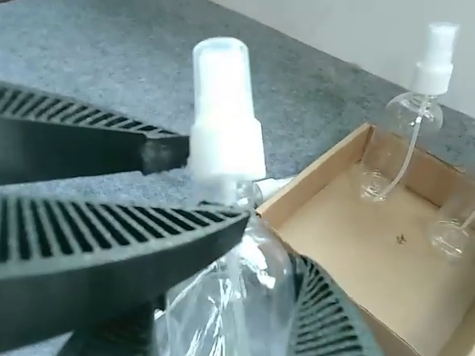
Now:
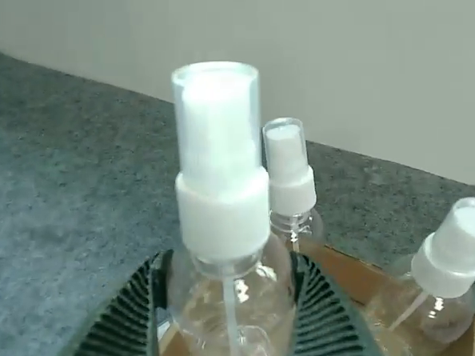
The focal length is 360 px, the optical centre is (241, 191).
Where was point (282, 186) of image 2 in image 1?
[428, 69]
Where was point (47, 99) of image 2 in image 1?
[203, 21]
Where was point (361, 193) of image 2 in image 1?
[455, 141]
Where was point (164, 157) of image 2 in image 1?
[293, 80]
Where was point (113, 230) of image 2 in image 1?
hidden
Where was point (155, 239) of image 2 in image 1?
[281, 132]
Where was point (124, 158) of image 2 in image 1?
[261, 74]
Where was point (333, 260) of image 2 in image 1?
[429, 166]
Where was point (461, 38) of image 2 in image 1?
out of view
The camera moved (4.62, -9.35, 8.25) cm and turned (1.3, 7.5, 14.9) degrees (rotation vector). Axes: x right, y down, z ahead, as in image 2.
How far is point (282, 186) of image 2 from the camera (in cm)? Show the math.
Same point in image 1: (428, 69)
Lens distortion: small
Without the rotation = (428, 69) rotated by (-1.3, -7.5, -14.9) degrees = (337, 48)
Shift in y = 48 - 186 = -138 px
Pixels from centre = 48 - 191 = -143 px
Depth = (focal length * move down - pixels from centre * move ahead) / shift = (360 * (-9.35) - (-143) * 8.25) / (-138) = (-3366 - (-1179.75)) / (-138) = -2186.25 / (-138) = 15.8 cm
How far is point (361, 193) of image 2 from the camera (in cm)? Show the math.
Same point in image 1: (455, 141)
Lens distortion: small
Without the rotation = (455, 141) rotated by (-1.3, -7.5, -14.9) degrees = (378, 108)
Shift in y = 108 - 193 = -85 px
Pixels from centre = 108 - 191 = -83 px
Depth = (focal length * move down - pixels from centre * move ahead) / shift = (360 * (-9.35) - (-83) * 8.25) / (-85) = (-3366 - (-684.75)) / (-85) = -2681.25 / (-85) = 31.5 cm
